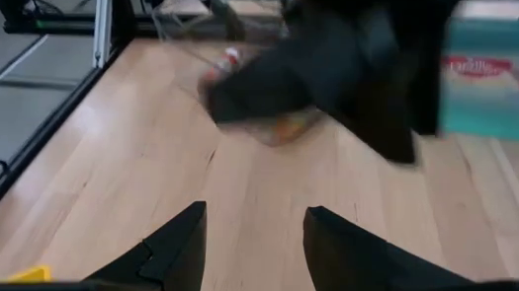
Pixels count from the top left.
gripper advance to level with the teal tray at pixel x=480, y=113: 26.3 centimetres
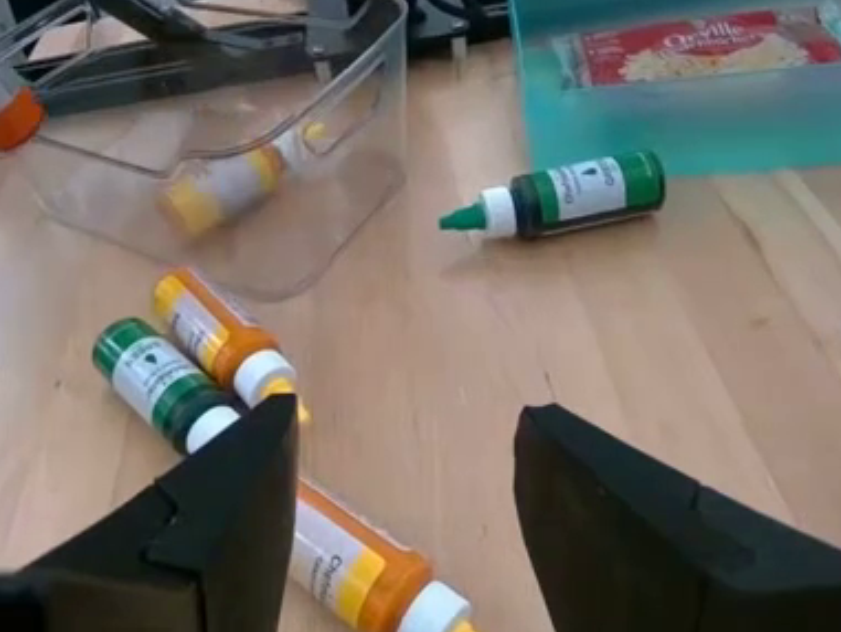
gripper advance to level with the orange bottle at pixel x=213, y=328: 22.6 centimetres
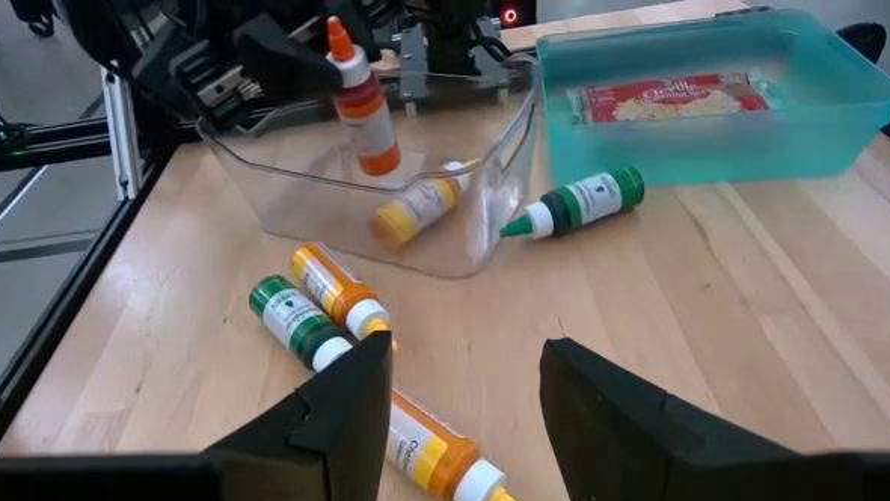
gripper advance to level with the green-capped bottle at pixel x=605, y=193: 27.9 centimetres
